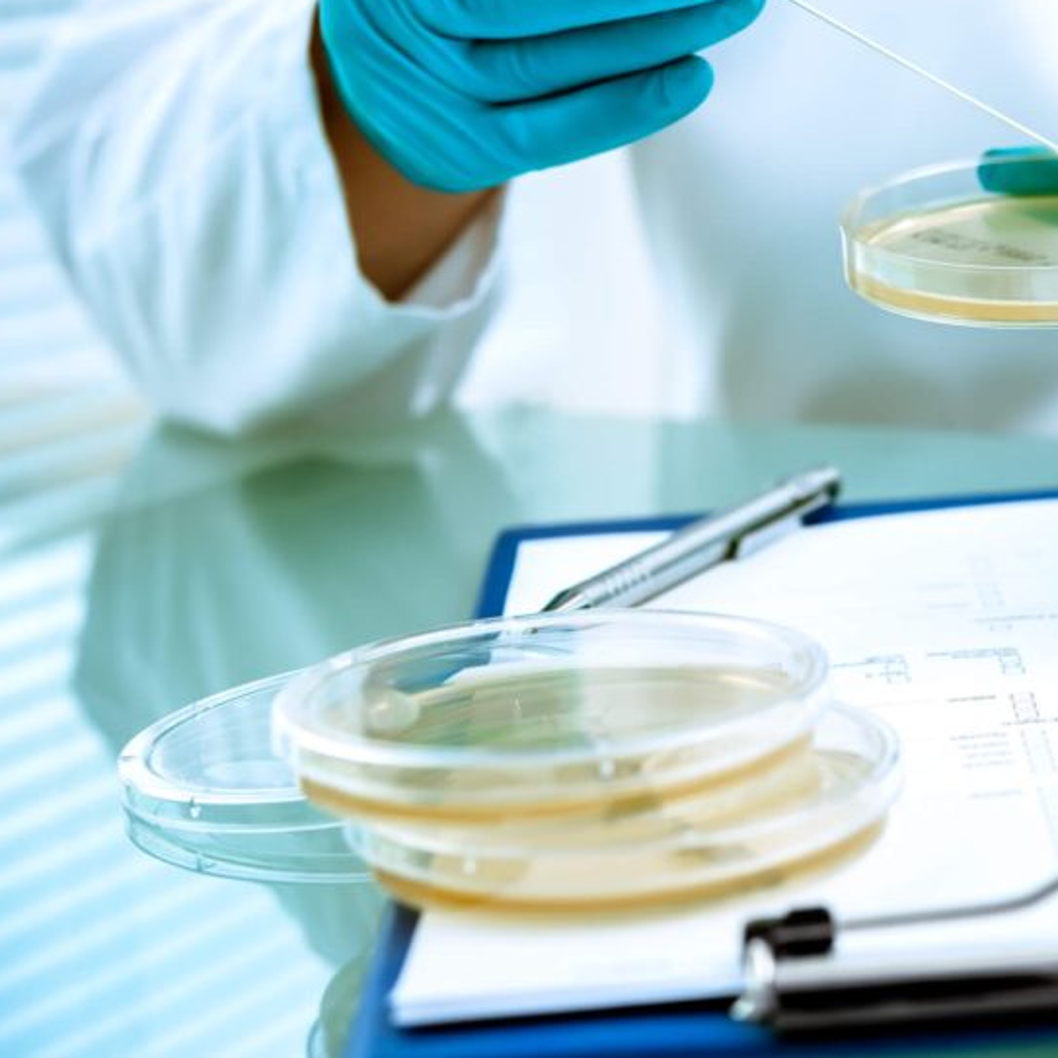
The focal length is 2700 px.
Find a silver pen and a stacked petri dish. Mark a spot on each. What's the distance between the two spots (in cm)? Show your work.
Silver pen: pixel (702, 544), depth ~ 56.4 cm
Stacked petri dish: pixel (589, 758), depth ~ 42.7 cm
Gap across the image ~ 2.7 cm
Depth gap = 56.4 - 42.7 = 13.7 cm
Distance = sqrt(gap across the image**2 + depth gap**2) = sqrt(2.7**2 + 13.7**2) = 14.0 cm
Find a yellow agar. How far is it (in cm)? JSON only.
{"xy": [1021, 256], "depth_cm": 55.2}
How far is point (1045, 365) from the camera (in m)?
0.741
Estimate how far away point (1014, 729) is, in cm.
48.5
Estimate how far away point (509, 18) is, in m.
0.576
